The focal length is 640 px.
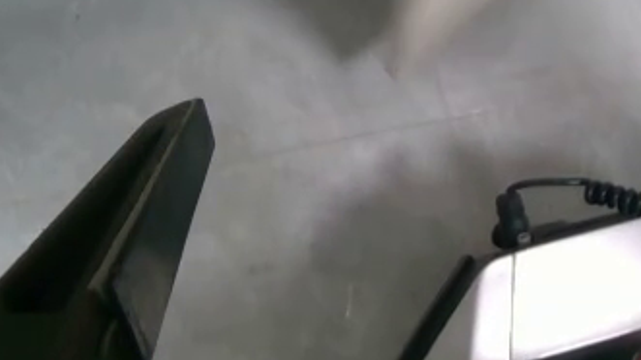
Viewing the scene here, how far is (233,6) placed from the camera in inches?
29.71

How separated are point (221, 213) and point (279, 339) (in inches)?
6.07

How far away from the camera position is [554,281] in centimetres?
49.3

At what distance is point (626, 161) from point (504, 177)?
15.5 centimetres

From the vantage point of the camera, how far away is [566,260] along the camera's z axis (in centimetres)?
49.3

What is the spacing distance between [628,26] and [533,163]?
8.73 inches

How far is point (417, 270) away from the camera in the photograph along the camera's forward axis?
722 mm

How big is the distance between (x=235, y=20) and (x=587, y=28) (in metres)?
0.435

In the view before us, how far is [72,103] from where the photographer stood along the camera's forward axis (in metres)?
0.740

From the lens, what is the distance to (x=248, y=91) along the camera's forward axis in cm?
74.6

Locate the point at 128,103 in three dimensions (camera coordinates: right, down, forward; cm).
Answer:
(-21.5, -8.9, 74.2)

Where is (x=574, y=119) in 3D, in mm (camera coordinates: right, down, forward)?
(310, -75, 735)

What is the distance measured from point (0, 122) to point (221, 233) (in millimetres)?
270

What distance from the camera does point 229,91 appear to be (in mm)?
745

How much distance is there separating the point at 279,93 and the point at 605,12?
0.421 m

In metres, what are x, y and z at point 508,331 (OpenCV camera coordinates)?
(0.149, 0.120, 0.491)

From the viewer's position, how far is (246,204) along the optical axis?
28.86 inches

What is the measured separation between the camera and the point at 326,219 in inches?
28.76
